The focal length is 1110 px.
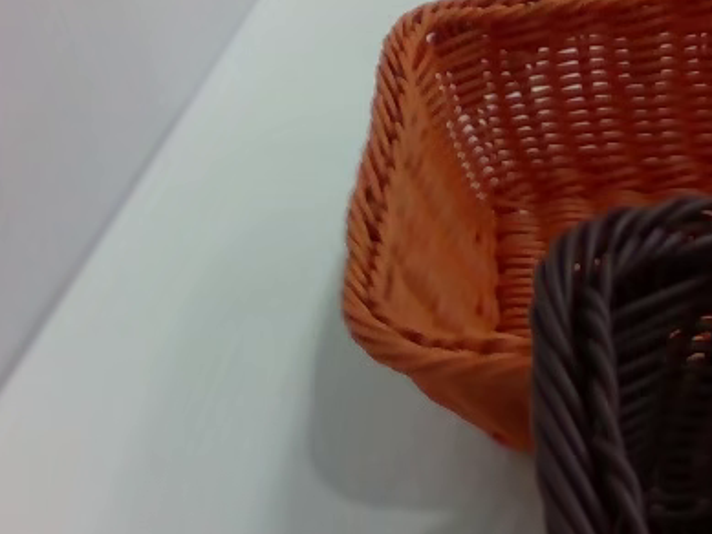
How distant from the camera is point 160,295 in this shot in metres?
0.56

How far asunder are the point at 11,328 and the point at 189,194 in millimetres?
129

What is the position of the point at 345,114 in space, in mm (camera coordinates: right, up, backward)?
(-6, 87, -638)

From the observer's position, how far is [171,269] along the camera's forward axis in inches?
22.61

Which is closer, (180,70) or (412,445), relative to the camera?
(412,445)

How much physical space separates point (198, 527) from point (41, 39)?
235 millimetres

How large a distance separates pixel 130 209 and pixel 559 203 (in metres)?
0.23

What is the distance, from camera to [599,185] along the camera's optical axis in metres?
0.55

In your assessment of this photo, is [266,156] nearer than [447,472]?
No

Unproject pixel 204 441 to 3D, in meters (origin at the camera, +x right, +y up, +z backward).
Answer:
(-0.067, -0.077, -0.490)

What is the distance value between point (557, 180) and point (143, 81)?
23.0 cm

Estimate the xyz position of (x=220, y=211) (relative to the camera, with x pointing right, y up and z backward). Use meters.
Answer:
(-0.072, 0.030, -0.598)

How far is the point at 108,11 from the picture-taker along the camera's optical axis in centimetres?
57.0

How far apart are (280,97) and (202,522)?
0.29m

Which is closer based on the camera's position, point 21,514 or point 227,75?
point 21,514

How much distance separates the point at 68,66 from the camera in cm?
54.4

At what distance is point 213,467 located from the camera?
1.571ft

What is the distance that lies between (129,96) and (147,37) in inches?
1.39

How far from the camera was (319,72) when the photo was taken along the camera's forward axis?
67.3cm

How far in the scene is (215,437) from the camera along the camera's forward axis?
489mm

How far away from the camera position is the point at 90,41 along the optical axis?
21.97 inches
